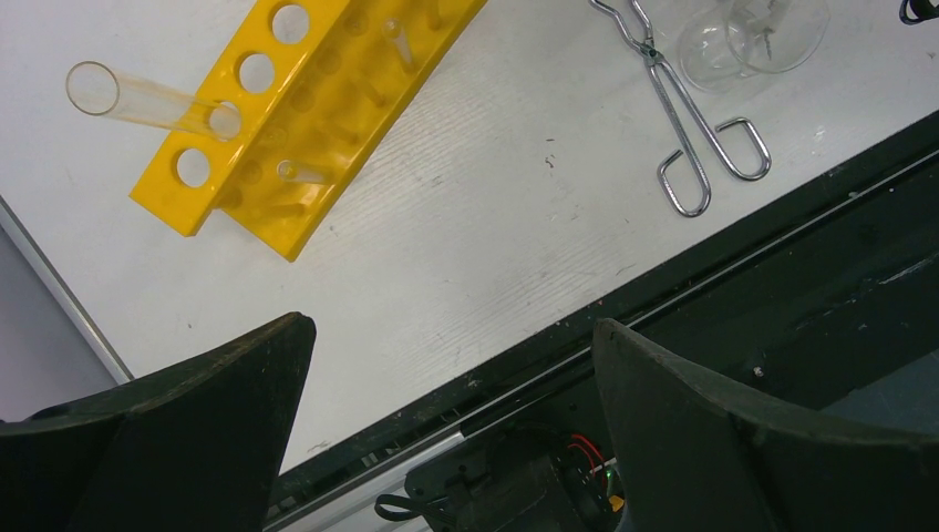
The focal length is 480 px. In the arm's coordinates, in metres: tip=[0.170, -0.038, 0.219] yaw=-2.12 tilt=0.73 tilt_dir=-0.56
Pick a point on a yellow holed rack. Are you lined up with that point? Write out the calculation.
Yellow holed rack: at (350, 74)
Going straight down, the gripper lands at: (459, 250)
Gap right in the picture ≈ -0.075 m
Gap up in the picture ≈ 0.122 m
Picture right, in the arm's axes = (cos(yaw), sin(yaw)) = (cos(-2.12), sin(-2.12)) = (-0.522, -0.853)
Picture up, in the arm's axes = (-sin(yaw), cos(yaw)) = (0.853, -0.522)
Move = gap right · picture right + gap up · picture up = -0.075 · (-0.522, -0.853) + 0.122 · (0.853, -0.522) = (0.143, 0.000) m
Goal = tip + move = (0.170, -0.038) + (0.143, 0.000) = (0.313, -0.038) m
Length of the move = √(0.143² + 0.000²) = 0.143 m
Lined up (within 0.02 m)? 0.143 ≥ 0.02, so no
